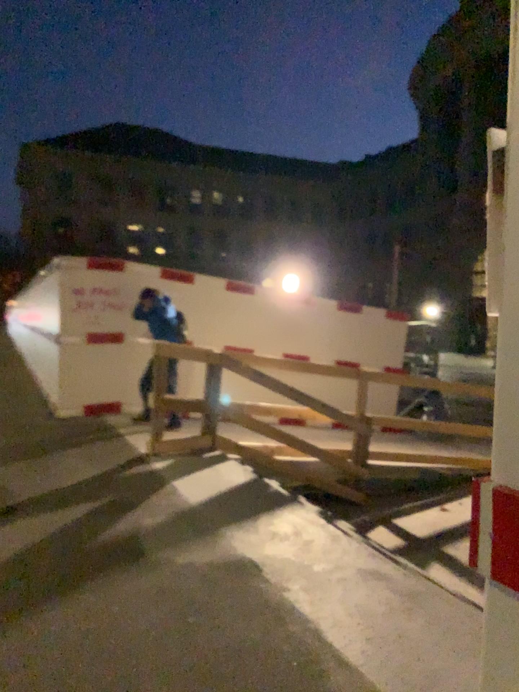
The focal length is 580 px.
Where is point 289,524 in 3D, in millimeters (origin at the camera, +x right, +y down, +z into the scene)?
(193, 1167, 3650)

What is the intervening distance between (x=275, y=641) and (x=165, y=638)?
464 millimetres

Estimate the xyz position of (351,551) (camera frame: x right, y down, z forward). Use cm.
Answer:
(52, 120, 328)

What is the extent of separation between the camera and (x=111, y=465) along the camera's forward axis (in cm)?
493

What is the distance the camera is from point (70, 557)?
10.6 feet

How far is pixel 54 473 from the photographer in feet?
15.3

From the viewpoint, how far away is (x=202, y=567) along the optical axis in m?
3.08

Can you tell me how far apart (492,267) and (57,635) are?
2.40 metres

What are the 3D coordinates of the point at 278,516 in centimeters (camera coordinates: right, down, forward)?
(13, 116, 380)

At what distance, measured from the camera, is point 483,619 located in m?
0.91

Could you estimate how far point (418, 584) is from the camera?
2893 mm

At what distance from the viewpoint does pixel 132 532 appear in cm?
355

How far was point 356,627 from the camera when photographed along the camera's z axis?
8.23 ft

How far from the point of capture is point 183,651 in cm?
233
